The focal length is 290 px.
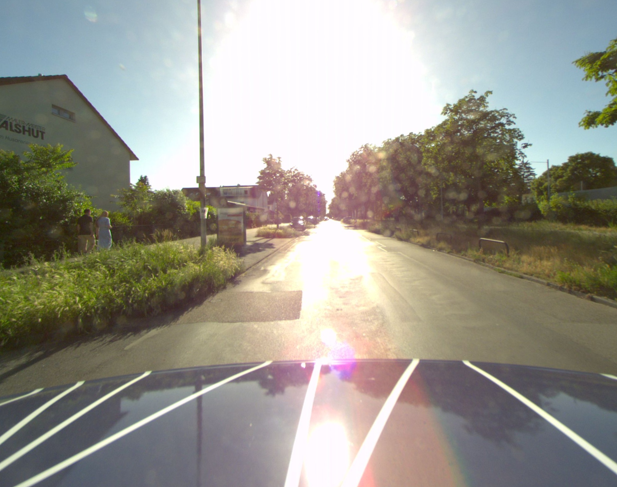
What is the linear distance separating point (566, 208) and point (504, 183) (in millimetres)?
15523

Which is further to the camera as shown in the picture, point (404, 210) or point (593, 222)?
point (404, 210)

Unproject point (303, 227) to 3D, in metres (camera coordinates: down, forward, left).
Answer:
(-1.90, 33.31, 0.46)

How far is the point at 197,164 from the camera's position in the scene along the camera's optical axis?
7.67 m

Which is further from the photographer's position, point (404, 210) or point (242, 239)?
point (404, 210)

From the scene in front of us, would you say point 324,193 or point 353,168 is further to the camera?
point 324,193

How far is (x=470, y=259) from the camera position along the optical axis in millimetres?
9530

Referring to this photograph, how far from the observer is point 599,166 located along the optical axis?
33.0m

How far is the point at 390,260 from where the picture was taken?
10620 millimetres

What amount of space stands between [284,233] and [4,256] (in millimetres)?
15214

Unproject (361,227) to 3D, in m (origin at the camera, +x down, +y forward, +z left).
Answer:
(-2.23, 37.17, -7.03)

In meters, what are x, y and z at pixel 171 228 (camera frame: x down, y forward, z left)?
(-0.97, 17.78, 8.31)

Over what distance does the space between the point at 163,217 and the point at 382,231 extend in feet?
49.0

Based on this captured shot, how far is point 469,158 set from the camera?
40.1 ft

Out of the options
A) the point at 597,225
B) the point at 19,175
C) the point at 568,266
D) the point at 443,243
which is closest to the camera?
the point at 568,266

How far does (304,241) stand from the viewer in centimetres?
1925

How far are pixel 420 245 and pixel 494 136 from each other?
5.98 metres

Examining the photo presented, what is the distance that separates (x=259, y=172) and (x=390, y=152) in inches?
424

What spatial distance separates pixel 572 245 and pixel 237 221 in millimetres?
12441

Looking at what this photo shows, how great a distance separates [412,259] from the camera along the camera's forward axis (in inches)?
417

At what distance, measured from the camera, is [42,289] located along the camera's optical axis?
575 cm

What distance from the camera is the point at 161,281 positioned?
19.6ft

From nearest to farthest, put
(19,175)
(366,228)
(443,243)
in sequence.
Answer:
1. (19,175)
2. (443,243)
3. (366,228)
